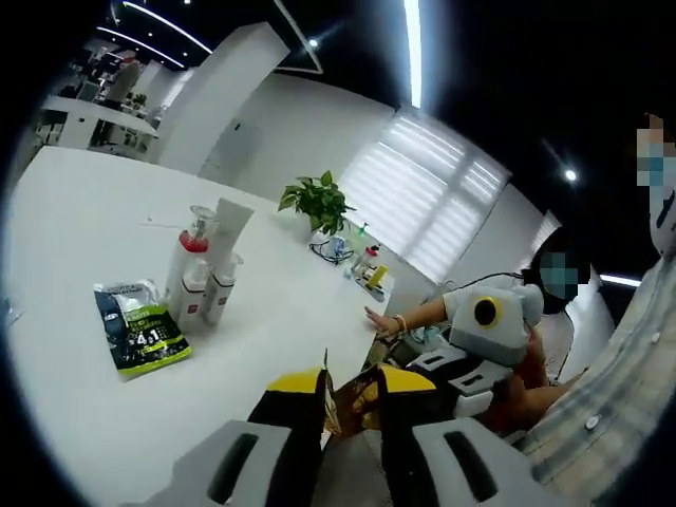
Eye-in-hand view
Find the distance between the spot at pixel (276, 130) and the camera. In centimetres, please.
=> It's about 268.8 cm away.
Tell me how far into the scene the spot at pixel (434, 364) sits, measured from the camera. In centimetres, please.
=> The spot at pixel (434, 364) sits about 16.7 cm away.
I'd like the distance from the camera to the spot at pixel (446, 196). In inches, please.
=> Depth: 92.5 in.
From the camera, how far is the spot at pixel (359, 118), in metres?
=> Estimated at 2.477 m.
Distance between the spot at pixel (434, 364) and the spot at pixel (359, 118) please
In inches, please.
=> It's about 121.6 in.
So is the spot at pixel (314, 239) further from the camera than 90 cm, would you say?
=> Yes.
